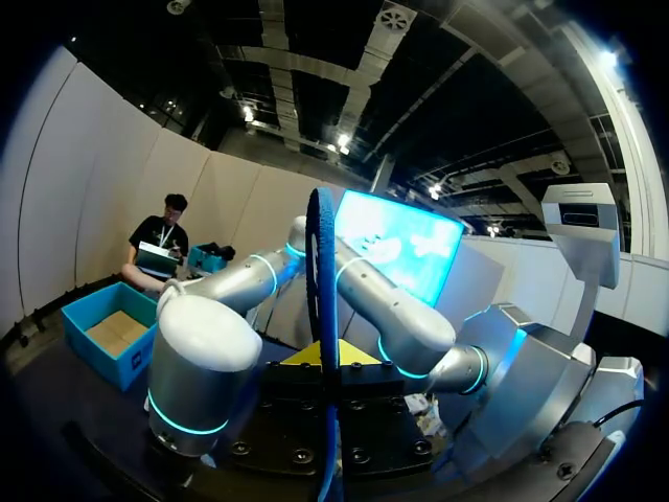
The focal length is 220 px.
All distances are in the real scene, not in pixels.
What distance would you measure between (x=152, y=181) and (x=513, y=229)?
31.457 feet

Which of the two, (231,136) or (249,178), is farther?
(231,136)

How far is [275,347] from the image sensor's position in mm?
1034

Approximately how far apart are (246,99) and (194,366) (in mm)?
7392

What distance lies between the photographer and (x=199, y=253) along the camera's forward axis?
1.686m

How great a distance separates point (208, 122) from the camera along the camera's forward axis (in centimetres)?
531.4

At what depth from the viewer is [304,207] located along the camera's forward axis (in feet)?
7.396

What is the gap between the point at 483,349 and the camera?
416 millimetres

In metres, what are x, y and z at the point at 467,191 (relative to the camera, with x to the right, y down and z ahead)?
(4.476, -2.126, 6.117)

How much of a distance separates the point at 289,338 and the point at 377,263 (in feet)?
4.416

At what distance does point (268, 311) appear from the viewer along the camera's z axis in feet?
7.477

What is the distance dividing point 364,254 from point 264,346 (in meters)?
1.076

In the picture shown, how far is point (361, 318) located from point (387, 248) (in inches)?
36.23

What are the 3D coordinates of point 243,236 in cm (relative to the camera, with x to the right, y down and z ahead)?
(-100.1, -21.5, 232.9)

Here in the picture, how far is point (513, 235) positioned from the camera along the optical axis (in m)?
5.955

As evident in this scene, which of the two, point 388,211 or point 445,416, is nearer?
point 445,416

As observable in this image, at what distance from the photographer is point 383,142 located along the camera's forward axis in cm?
570.0

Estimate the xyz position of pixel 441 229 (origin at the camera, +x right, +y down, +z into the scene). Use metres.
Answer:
(0.780, -0.190, 1.440)

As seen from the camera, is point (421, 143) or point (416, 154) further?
point (416, 154)

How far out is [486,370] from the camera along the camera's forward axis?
37.2 centimetres

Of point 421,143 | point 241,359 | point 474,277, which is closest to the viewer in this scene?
point 241,359

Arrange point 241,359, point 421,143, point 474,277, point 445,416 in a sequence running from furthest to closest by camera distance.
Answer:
point 421,143
point 474,277
point 445,416
point 241,359

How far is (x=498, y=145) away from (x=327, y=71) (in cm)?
412.5
